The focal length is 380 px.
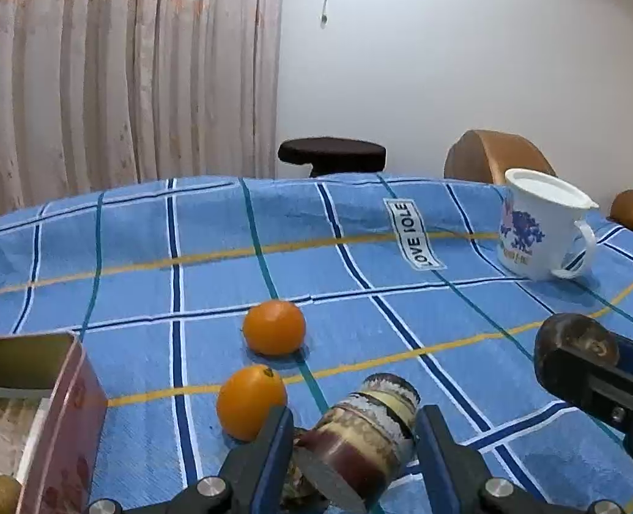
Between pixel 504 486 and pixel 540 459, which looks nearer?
pixel 504 486

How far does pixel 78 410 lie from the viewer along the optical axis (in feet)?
0.482

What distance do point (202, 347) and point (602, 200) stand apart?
2.919 meters

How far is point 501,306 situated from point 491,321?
0.032 metres

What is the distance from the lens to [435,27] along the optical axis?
206.0cm

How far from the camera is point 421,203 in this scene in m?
0.397

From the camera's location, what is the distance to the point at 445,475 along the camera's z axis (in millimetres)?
73

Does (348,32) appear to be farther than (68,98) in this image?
Yes

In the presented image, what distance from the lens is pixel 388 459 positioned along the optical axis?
9.7 centimetres

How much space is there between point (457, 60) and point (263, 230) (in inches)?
93.93

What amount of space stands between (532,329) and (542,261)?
0.357 feet

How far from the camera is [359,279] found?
323 millimetres

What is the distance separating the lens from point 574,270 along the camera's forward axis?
0.316 m

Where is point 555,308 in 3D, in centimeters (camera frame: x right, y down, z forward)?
(22.1, 4.1, 29.6)

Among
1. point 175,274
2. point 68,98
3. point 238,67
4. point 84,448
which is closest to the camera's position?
point 84,448

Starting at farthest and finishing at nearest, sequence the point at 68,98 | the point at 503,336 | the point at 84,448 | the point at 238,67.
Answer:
the point at 238,67 > the point at 68,98 > the point at 503,336 > the point at 84,448

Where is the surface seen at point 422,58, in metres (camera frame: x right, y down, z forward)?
(0.654, -1.343, 2.182)

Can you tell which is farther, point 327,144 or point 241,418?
point 327,144

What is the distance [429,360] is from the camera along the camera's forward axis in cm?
22.7

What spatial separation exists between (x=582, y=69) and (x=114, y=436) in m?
2.894

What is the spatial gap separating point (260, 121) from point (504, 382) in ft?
7.881

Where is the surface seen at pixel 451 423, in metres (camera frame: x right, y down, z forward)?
(0.072, 0.088, 0.178)

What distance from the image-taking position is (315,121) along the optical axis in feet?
8.310
